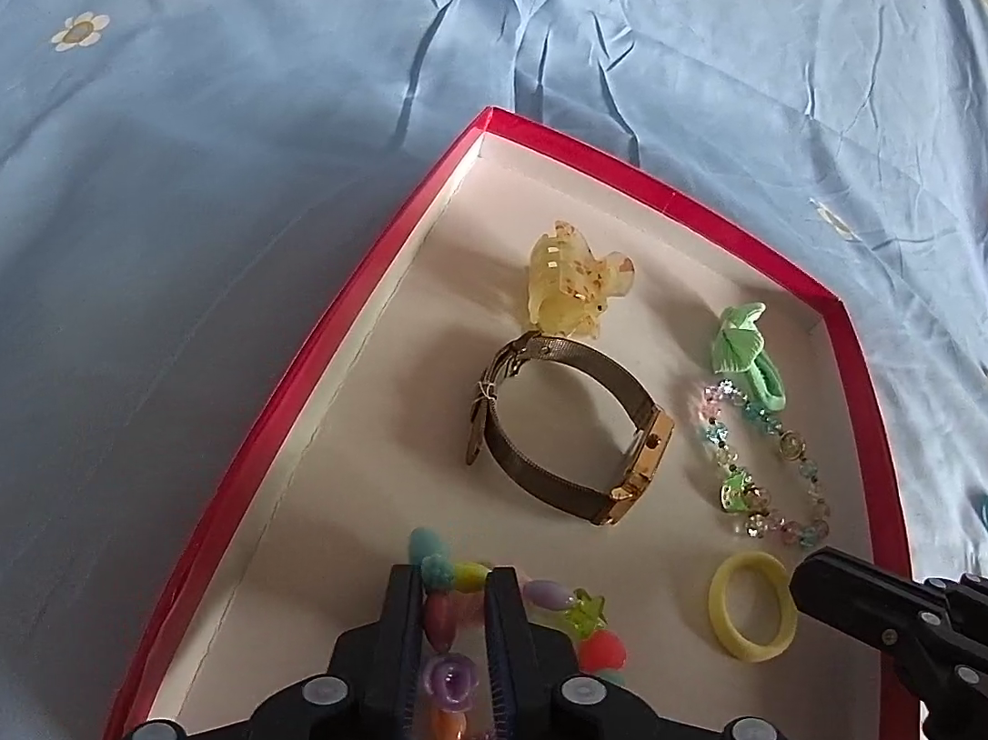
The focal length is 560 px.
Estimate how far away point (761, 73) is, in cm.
34.0
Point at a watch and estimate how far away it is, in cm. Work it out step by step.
Position in the image: (585, 502)
Edge pixels: (480, 381), (656, 468)
Span in the image = sqrt((656 - 480)^2 + (468 - 381)^2) = 196 px
Actual span: about 5.5 cm
Depth = focal length * actual span / span in the image = 560 * 5.5 / 196 = 15.7 cm
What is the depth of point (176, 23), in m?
0.270
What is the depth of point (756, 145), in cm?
34.8
